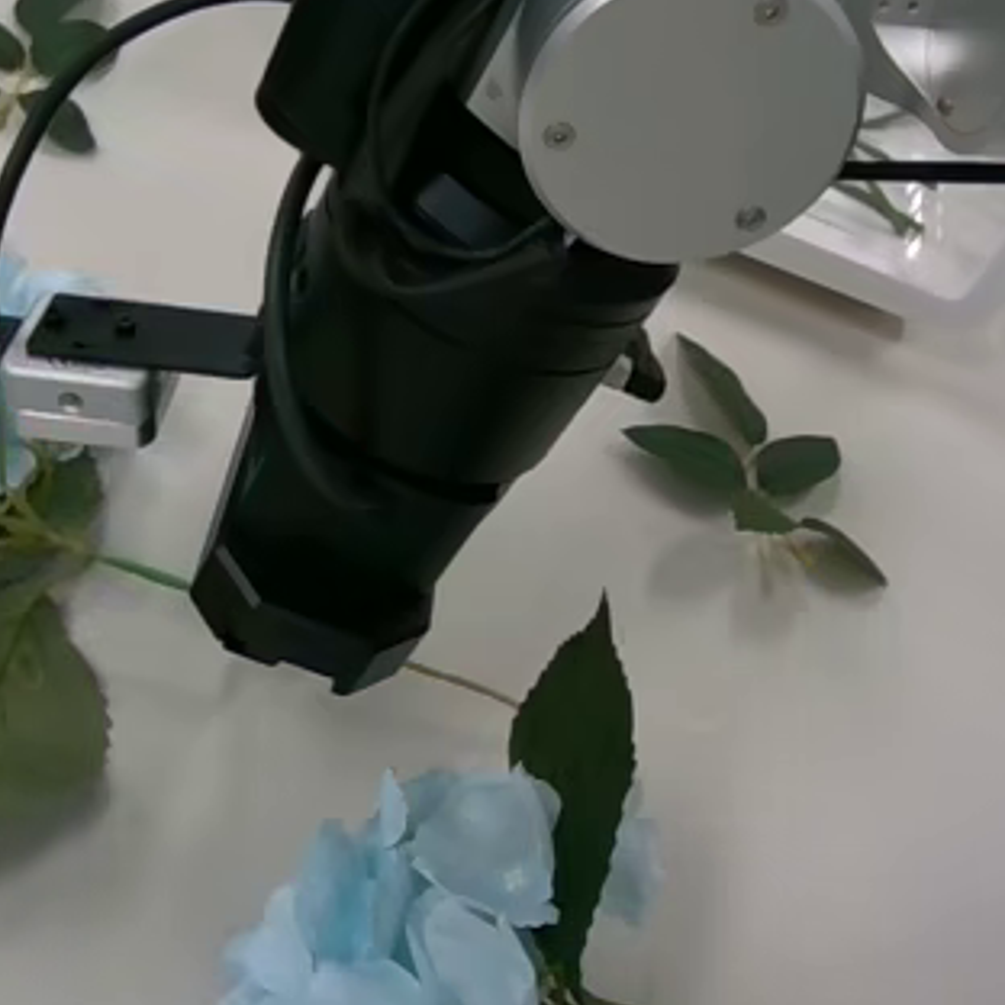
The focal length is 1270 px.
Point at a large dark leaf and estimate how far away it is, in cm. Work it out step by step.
Location: (581, 716)
Edge pixels: (571, 639), (571, 984)
Size in pixels = 984 - 639 = 345 px
Physical size ≈ 8.0 cm
Depth = focal length * physical size / size in pixels = 1270 * 8.0 / 345 = 29.4 cm
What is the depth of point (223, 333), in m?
0.35
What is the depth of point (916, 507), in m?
0.58
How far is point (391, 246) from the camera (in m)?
0.27
